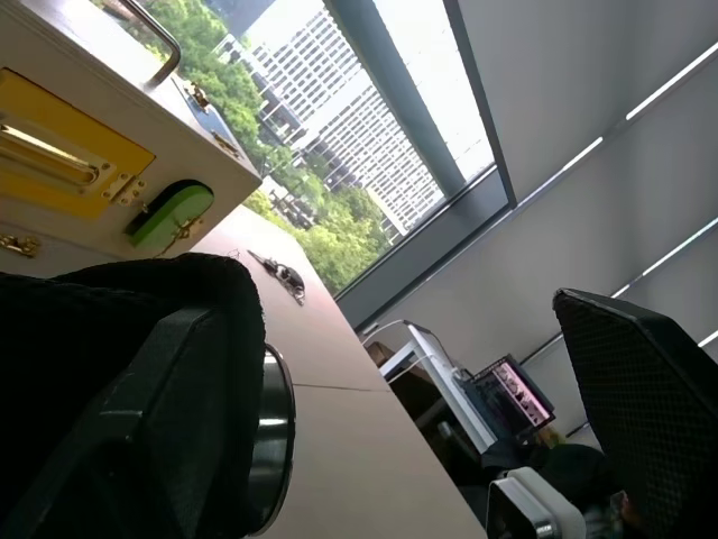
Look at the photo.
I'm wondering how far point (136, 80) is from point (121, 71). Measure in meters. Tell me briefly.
Roughly 0.013 m in a straight line.
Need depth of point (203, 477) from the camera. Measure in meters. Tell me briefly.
0.078 m, roughly.
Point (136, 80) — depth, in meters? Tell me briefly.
Its depth is about 0.268 m.
